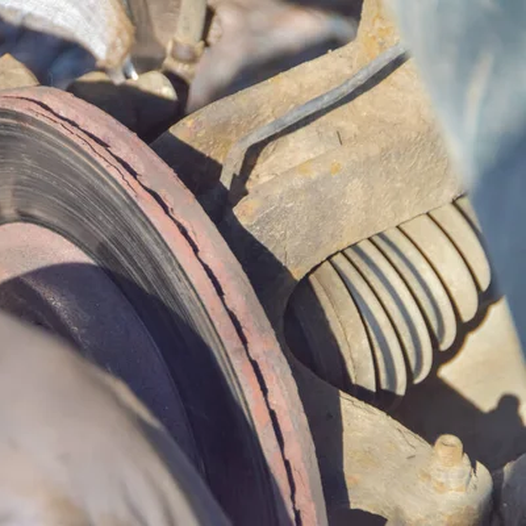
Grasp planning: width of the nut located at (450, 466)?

Roughly 19 mm.

